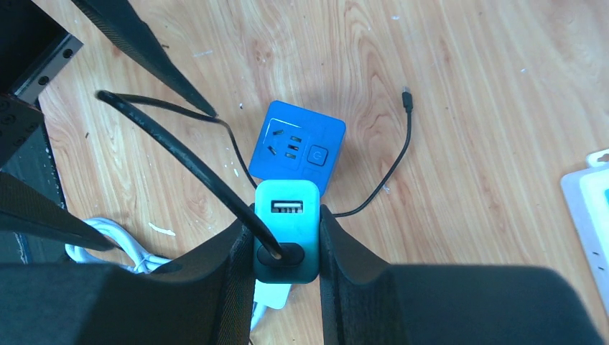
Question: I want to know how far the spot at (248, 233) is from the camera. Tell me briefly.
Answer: Depth: 10.9 centimetres.

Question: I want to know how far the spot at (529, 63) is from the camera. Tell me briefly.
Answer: Depth: 27.8 centimetres.

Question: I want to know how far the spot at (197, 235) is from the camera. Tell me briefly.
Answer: Depth: 33.1 centimetres.

